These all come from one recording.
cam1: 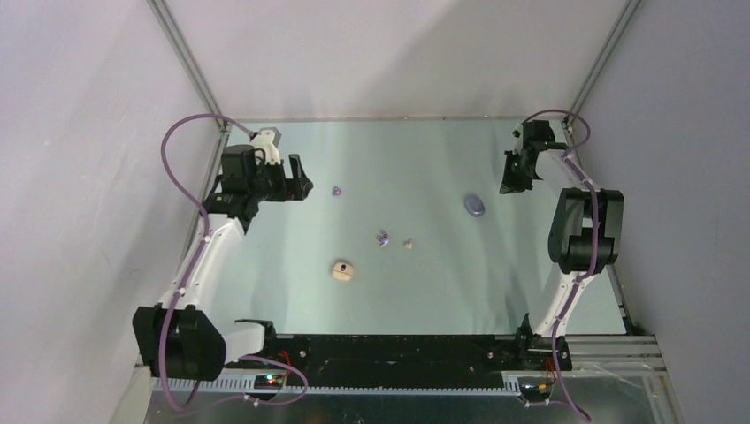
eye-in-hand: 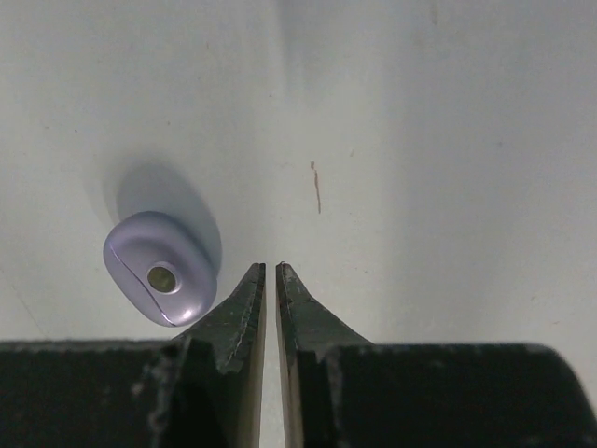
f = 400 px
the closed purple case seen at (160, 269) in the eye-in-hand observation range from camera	191 mm
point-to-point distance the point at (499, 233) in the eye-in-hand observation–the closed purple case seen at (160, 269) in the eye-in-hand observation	159 mm
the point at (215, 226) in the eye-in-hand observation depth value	204 mm
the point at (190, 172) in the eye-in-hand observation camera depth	193 mm
